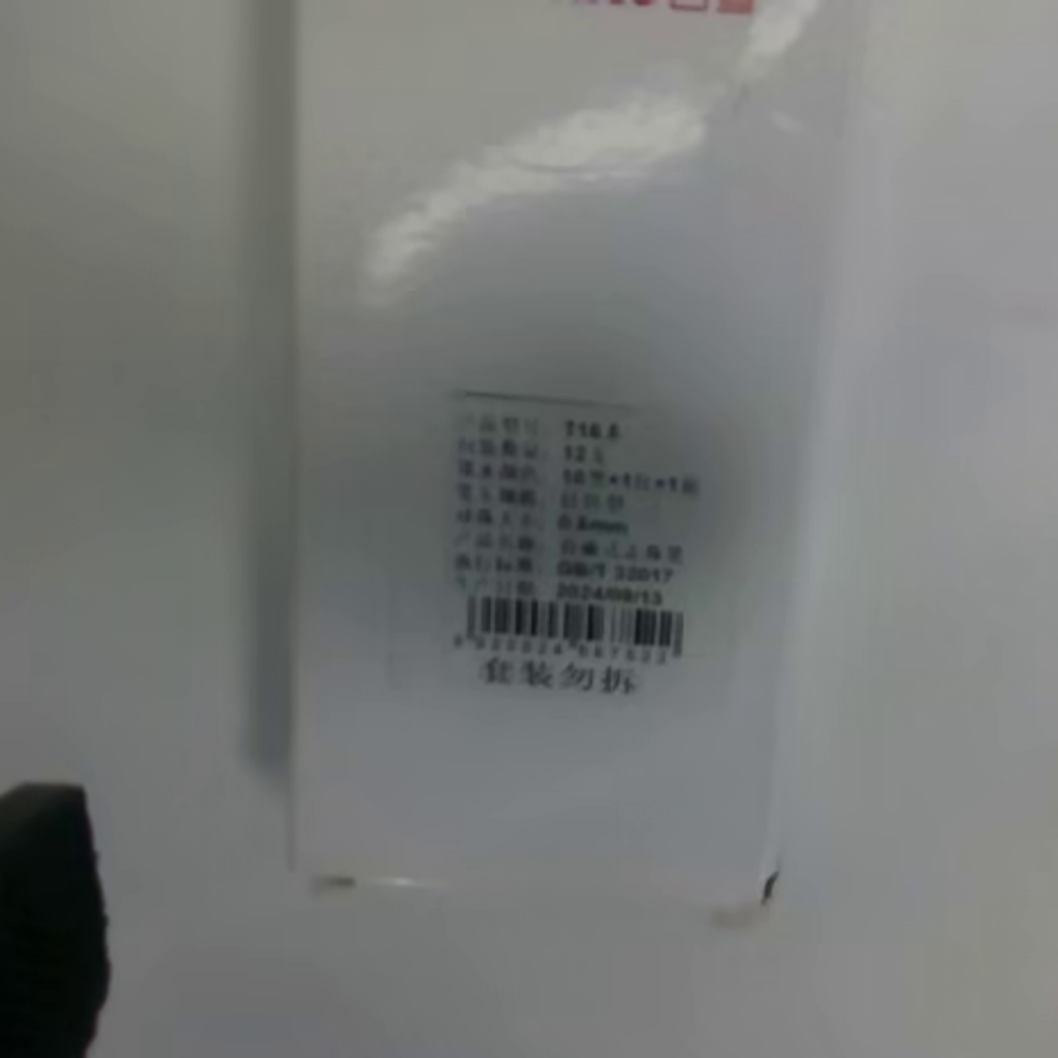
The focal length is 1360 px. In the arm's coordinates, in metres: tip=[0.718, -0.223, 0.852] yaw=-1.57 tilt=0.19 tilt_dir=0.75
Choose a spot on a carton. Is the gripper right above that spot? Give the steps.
Carton: pixel (568, 500)
Where the gripper would land: (708, 630)
Gap right in the picture ~ -0.020 m
Gap up in the picture ~ 0.019 m
Picture right, in the arm's axes = (cos(yaw), sin(yaw)) = (cos(-1.57), sin(-1.57)) = (0.001, -1.000)
Picture up, in the arm's axes = (-sin(yaw), cos(yaw)) = (1.000, 0.001)
Move = gap right * picture right + gap up * picture up = -0.020 * (0.001, -1.000) + 0.019 * (1.000, 0.001) = (0.019, 0.020) m
Goal = tip + move = (0.718, -0.223) + (0.019, 0.020) = (0.737, -0.203) m
Distance to move = sqrt(0.019**2 + 0.020**2) = 0.028 m
Lined up (within 0.02 m)? 0.028 >= 0.02, so no
